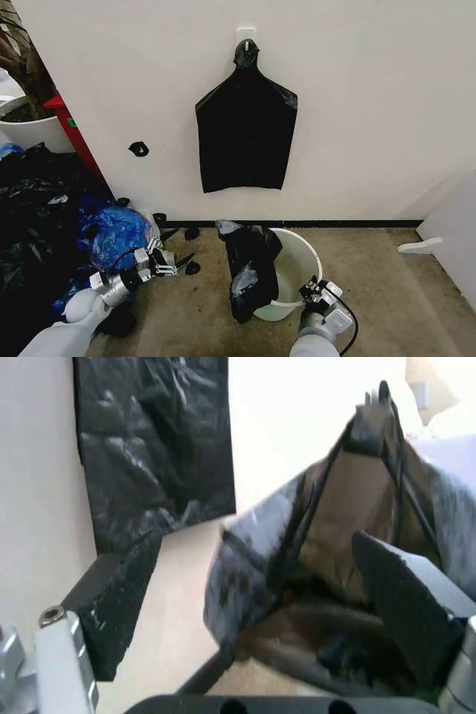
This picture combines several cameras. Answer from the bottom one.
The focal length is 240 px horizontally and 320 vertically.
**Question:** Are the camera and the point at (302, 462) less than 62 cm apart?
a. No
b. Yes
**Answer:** a

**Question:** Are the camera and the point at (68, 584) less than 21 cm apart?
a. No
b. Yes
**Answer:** a

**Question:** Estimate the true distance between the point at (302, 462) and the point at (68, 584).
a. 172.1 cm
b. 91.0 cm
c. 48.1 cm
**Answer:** b

